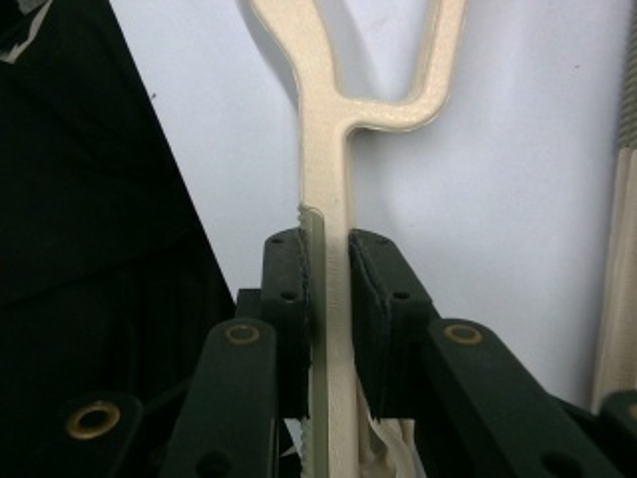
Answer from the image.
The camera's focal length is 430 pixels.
Of the spot at pixel column 353, row 399 and the spot at pixel column 349, row 52, the more remote from the camera is the spot at pixel column 349, row 52.
The flat bar at column 329, row 299 and the spot at pixel column 160, row 236 are 136 mm apart.
The range from the camera to the flat bar at column 329, row 299 is 92 mm.
distance from the spot at pixel column 421, row 28 to the spot at pixel column 190, row 64 is roughly 69 mm
The actual distance between the spot at pixel column 353, row 399 and the spot at pixel column 349, row 52 is close to 93 mm.
From the lens, the spot at pixel column 190, row 64 is about 131 mm away.
The offset in depth of the spot at pixel column 421, row 28 relative to the spot at pixel column 438, row 337 is 54 mm.
Looking at the spot at pixel column 381, row 353 and the spot at pixel column 160, row 236, the one further back is the spot at pixel column 160, row 236.
